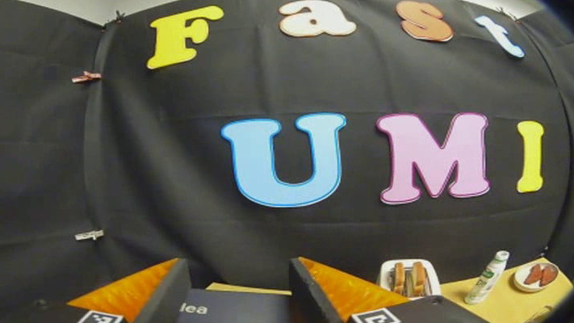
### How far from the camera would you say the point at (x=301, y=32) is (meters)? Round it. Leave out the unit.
0.68

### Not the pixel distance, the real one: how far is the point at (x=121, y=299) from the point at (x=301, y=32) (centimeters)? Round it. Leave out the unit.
79

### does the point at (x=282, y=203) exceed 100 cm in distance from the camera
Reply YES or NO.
NO

